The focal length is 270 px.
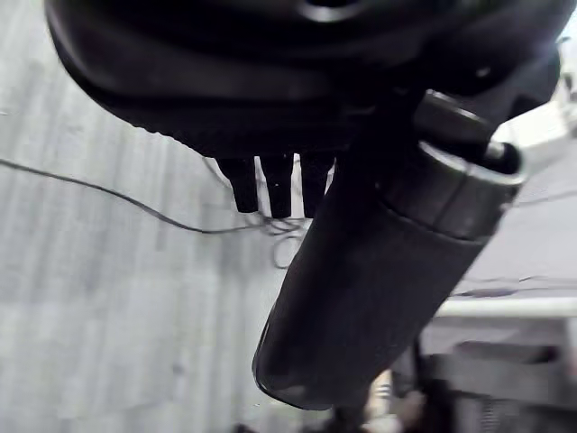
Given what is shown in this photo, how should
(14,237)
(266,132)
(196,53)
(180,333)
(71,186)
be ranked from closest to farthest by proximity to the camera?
(196,53) → (266,132) → (14,237) → (71,186) → (180,333)

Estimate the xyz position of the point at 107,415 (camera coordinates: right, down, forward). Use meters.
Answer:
(-0.392, 0.375, 0.550)

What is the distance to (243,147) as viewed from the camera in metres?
0.077

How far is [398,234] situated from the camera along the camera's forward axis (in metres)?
0.050

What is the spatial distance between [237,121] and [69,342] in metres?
0.673

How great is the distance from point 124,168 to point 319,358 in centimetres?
73.2

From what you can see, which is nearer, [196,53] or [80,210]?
[196,53]

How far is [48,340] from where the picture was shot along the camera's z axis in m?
0.498

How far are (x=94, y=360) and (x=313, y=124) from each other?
0.700m

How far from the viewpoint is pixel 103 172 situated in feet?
1.991

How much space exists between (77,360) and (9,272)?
0.658ft

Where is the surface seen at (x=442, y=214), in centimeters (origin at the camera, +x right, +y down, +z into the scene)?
(2.4, -0.3, 4.7)

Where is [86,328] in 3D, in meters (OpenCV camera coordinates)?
(-0.429, 0.198, 0.544)

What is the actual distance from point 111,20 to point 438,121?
54mm

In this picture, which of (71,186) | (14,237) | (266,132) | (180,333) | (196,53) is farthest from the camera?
(180,333)

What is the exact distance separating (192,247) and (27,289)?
32.9cm

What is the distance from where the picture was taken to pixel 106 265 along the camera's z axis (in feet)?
1.922

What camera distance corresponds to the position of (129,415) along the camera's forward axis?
0.580m

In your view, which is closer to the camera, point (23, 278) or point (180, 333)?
point (23, 278)

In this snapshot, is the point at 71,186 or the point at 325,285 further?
the point at 71,186

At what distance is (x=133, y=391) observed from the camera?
592mm

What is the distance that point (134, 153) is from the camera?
0.665 metres

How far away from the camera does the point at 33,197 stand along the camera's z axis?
1.675ft
